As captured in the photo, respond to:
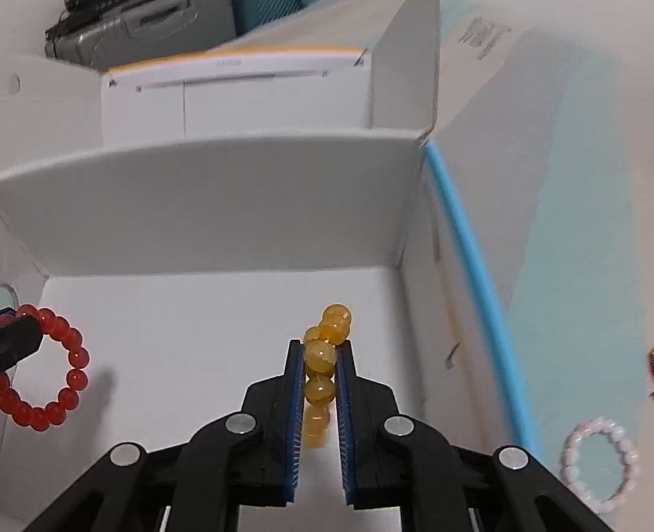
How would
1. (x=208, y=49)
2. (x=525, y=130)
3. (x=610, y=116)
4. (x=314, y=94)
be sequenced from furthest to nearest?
1. (x=208, y=49)
2. (x=610, y=116)
3. (x=525, y=130)
4. (x=314, y=94)

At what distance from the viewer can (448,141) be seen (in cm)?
43.0

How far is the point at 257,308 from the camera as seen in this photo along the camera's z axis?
269 millimetres

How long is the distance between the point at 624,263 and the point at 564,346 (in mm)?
156

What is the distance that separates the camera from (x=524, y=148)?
0.43m

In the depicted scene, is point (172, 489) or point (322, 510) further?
point (322, 510)

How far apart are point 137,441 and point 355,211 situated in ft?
0.70

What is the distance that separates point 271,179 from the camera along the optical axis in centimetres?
22.2

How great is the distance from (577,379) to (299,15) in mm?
890

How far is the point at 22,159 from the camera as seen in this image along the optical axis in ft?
0.79

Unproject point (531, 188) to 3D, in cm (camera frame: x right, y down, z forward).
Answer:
(23.6, -8.9, 37.4)

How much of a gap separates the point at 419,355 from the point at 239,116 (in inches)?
13.05

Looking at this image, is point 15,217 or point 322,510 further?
point 15,217

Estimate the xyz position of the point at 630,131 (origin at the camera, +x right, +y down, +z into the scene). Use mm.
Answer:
(596, -260, 508)

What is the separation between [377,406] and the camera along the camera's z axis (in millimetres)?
87

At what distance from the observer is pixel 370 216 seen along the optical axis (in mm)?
248

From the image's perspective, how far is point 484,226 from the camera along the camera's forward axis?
12.85 inches

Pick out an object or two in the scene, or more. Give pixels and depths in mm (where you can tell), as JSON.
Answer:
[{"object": "red bead bracelet", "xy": [43, 367]}, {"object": "open white box", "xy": [206, 195], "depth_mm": 228}, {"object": "yellow bead bracelet", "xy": [323, 352]}]
